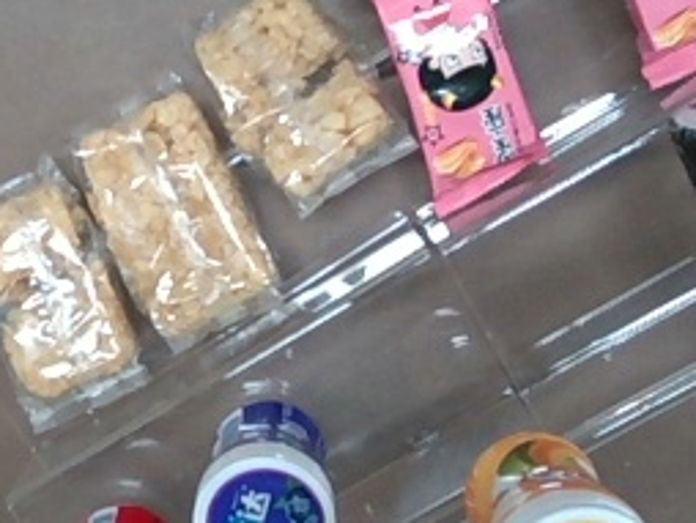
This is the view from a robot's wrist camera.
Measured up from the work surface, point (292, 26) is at 1.2 inches.
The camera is 21.6 inches above the work surface.
